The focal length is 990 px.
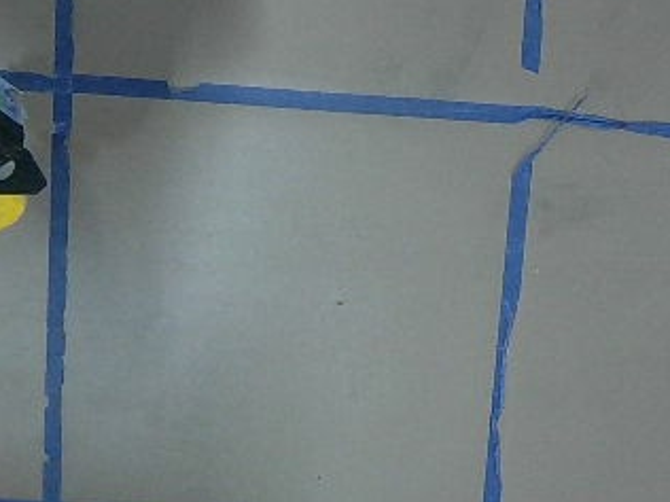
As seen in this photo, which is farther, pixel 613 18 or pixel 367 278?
pixel 367 278

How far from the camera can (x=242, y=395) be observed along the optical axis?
561 millimetres

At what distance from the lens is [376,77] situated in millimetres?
516

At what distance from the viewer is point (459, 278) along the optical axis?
1.751 feet

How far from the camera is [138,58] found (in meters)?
0.53

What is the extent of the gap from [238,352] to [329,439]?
2.75 inches

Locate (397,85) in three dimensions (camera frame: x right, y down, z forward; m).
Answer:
(0.033, -0.087, 0.516)

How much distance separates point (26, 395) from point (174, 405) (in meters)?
0.08

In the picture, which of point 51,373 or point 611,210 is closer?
point 611,210

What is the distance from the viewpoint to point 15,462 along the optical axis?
0.58 m

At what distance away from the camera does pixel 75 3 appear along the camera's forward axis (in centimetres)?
52.7

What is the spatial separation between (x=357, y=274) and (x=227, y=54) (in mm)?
136

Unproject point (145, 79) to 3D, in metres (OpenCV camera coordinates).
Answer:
(-0.099, -0.091, 0.531)

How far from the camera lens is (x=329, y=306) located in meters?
0.55

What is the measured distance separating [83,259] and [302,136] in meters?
0.14

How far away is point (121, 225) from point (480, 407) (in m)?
0.22

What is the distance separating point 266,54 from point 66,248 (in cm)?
15.1

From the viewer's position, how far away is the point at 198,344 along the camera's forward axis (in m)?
0.56

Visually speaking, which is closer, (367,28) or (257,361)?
(367,28)

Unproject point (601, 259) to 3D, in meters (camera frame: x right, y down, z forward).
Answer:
(0.144, 0.005, 0.522)

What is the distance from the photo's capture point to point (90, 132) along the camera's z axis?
540mm
